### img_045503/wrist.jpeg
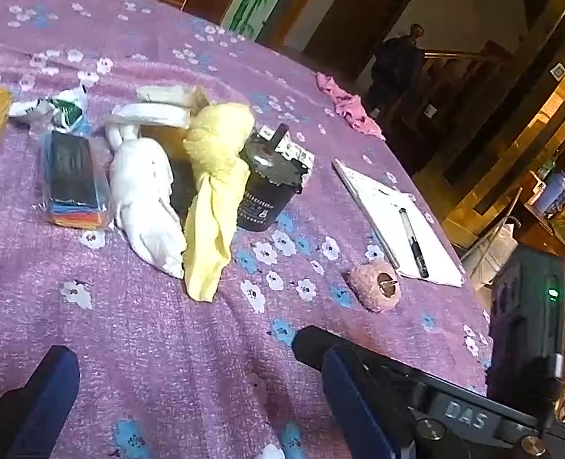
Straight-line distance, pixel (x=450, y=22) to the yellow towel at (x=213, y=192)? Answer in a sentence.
I get 4915 millimetres.
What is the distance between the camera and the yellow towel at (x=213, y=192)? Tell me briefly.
About 271 millimetres from the camera.
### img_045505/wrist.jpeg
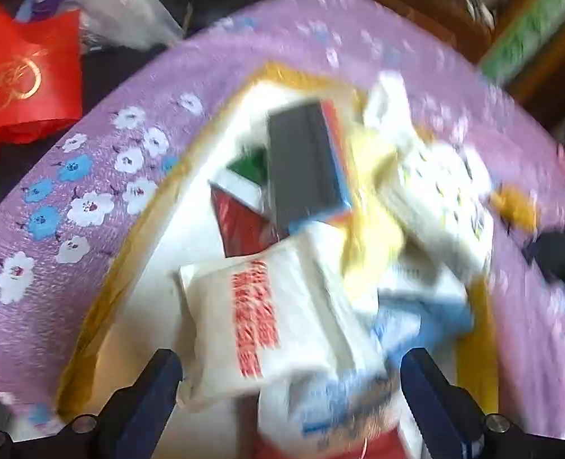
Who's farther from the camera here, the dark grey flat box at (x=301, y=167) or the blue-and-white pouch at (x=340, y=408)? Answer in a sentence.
That's the dark grey flat box.
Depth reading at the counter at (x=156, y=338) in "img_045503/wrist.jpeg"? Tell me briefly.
210 millimetres.
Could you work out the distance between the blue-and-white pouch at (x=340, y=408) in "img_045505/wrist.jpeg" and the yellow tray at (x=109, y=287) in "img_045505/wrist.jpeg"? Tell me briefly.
~94 millimetres
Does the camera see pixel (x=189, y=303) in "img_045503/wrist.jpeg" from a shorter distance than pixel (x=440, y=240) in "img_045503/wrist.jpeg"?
yes
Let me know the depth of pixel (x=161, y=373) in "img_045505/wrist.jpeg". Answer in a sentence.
Its depth is about 90 millimetres.
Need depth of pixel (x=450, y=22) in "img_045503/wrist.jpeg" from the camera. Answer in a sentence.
Pixel (x=450, y=22) in "img_045503/wrist.jpeg" sits about 3942 millimetres away.
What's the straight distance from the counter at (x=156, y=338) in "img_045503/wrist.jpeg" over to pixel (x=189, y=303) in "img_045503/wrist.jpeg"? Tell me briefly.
Best guess: 37 millimetres.
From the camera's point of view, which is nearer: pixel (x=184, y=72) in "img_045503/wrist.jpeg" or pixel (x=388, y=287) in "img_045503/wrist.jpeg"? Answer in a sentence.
It's pixel (x=388, y=287) in "img_045503/wrist.jpeg".
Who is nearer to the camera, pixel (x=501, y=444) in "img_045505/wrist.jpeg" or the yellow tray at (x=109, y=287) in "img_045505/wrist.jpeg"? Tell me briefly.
Pixel (x=501, y=444) in "img_045505/wrist.jpeg", by the look of it.
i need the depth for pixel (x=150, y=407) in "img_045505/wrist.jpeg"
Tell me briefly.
80 millimetres, roughly.
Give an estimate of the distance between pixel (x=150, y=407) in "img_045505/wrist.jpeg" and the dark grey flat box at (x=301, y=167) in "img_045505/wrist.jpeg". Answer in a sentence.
It comes to 125 millimetres.
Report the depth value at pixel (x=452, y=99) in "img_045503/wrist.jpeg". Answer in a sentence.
I'd estimate 3305 millimetres.
